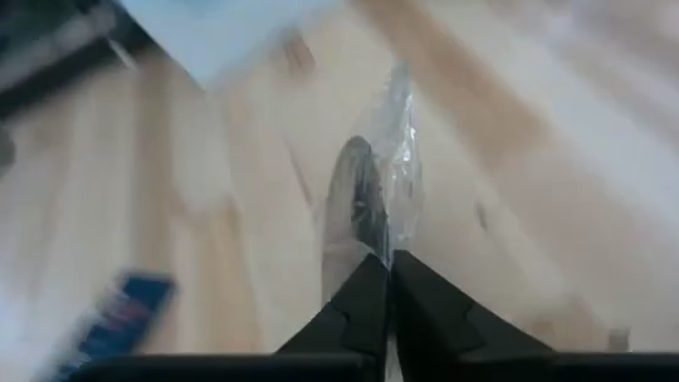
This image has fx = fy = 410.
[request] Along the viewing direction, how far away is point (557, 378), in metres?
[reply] The depth is 0.035 m.
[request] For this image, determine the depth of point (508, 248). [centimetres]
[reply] It's roughly 17.9 cm from the lens.
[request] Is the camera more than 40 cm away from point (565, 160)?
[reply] no
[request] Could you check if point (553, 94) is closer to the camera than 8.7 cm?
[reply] no
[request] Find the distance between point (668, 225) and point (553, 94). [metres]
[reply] Just about 0.089 m.
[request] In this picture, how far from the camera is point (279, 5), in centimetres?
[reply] The depth is 34.2 cm.
